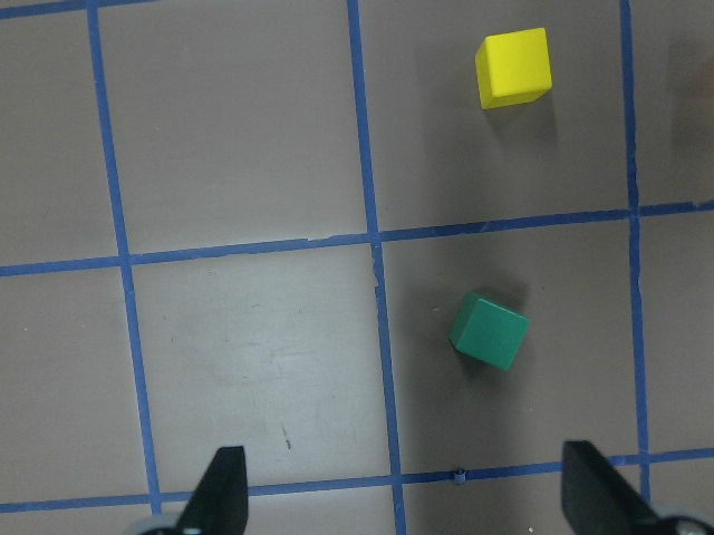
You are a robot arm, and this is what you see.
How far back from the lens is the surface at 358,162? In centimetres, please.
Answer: 48.1cm.
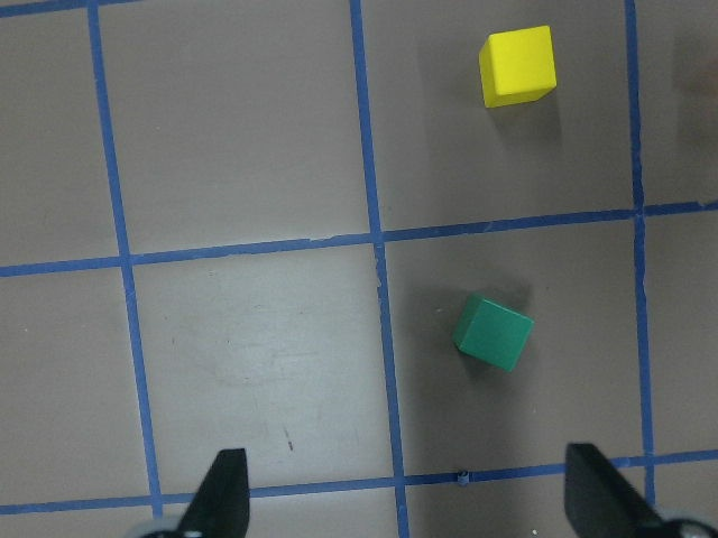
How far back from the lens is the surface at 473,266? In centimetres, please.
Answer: 48.5cm.
